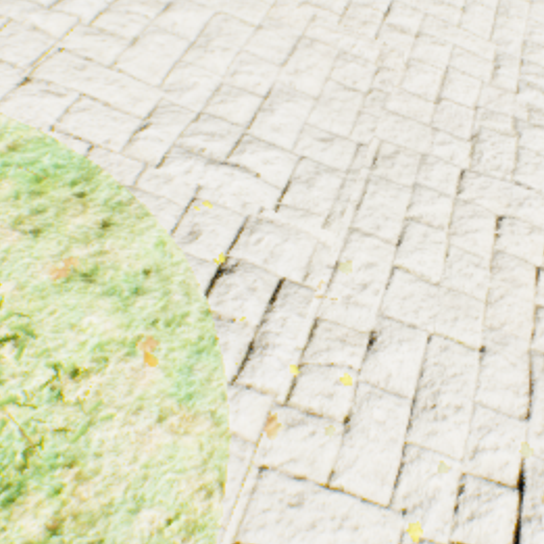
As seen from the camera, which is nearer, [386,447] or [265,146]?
[386,447]

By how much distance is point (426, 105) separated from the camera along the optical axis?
5.84 m

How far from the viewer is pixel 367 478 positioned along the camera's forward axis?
3.87m

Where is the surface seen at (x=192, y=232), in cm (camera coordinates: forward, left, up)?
(466, 48, 28)

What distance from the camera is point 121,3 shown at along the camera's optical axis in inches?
233

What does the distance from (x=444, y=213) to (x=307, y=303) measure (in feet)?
4.73

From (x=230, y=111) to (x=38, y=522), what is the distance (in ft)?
10.2

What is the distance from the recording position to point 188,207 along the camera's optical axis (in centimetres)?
478

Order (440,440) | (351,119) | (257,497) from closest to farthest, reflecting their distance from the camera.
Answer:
(257,497) < (440,440) < (351,119)

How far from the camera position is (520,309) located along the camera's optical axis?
4.67 meters

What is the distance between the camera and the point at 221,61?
570 centimetres

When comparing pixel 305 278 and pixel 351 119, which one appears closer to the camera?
pixel 305 278

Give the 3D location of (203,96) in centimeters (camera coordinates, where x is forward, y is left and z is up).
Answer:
(542, 50, 140)

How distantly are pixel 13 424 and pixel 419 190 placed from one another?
312cm

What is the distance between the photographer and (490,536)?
3.75m

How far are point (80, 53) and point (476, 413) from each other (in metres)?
3.99

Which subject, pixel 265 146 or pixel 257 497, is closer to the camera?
pixel 257 497

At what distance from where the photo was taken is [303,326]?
437 centimetres

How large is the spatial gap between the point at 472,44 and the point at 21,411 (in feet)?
17.1

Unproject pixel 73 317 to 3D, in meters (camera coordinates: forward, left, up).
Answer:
(4.22, 1.06, -0.24)

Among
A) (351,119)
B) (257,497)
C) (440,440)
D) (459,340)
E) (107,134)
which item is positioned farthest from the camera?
(351,119)

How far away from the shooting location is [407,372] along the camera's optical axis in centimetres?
428

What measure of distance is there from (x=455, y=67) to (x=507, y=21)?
52.3 inches
